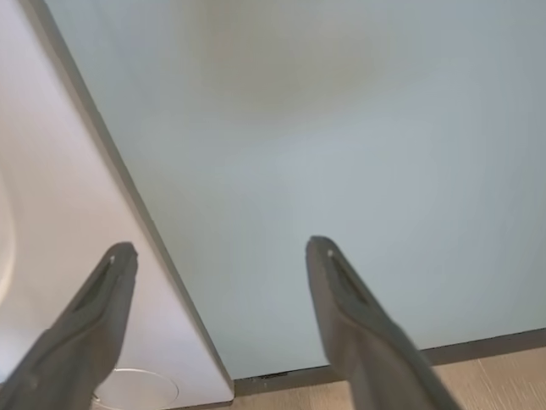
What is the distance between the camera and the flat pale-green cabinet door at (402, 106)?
~27.6 centimeters
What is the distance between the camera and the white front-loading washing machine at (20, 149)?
~25.8 centimeters
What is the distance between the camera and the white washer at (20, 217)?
~29.4 centimeters
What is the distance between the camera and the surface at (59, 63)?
~22.8 centimeters
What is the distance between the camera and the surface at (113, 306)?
~8.5 centimeters
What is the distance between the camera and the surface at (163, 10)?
~21.7 centimeters
